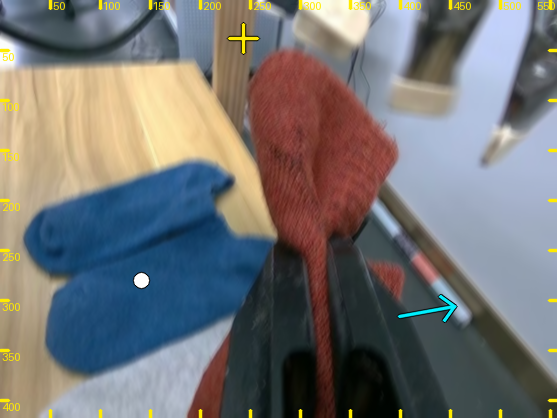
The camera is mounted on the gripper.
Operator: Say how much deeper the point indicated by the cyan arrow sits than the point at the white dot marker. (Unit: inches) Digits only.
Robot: 30.0
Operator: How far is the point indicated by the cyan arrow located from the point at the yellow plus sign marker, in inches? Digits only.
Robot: 38.6
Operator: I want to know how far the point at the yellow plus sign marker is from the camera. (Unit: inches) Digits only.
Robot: 16.3
